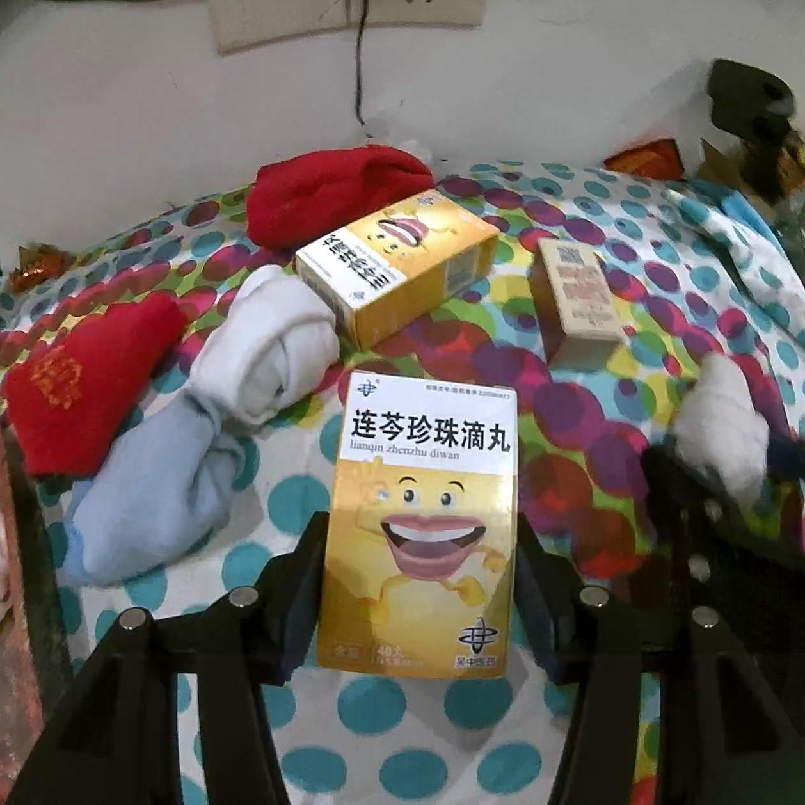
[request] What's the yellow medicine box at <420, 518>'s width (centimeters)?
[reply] Around 4.9 cm, I'd say.
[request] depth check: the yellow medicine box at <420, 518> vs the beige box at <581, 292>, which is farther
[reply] The beige box is further away.
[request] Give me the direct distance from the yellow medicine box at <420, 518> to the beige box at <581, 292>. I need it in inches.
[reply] About 4.7 in.
